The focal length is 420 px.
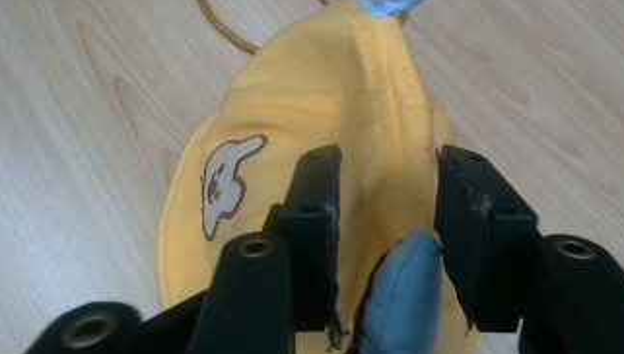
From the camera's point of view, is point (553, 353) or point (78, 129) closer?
point (553, 353)

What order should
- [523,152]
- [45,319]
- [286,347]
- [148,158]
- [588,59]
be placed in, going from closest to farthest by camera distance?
[286,347], [45,319], [148,158], [523,152], [588,59]

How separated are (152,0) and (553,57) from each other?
0.295 m

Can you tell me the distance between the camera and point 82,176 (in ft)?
0.792

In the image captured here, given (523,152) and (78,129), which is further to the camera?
(523,152)

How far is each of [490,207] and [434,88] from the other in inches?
9.01

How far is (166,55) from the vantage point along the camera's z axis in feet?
0.905

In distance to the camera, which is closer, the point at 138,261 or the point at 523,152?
the point at 138,261

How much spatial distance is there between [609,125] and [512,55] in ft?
0.284

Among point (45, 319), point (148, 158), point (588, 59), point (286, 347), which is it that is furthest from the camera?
point (588, 59)

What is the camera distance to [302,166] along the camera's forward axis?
0.304 feet

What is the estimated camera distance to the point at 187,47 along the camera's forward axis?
0.280 m

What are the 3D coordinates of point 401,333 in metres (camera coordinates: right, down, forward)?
(0.018, 0.031, 0.083)

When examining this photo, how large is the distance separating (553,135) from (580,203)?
5.0 cm

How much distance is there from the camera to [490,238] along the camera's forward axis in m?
0.073

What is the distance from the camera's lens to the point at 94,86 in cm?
26.3

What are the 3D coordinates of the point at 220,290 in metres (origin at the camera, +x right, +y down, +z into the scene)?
(-0.013, 0.016, 0.063)

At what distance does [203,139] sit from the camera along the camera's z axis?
253mm

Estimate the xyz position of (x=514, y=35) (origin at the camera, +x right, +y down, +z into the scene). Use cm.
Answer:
(15.7, -11.0, 31.2)

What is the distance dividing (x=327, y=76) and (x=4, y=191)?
0.639ft

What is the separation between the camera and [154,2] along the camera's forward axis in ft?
0.955

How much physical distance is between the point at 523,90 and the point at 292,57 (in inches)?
8.29

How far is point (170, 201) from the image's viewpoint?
23.7cm
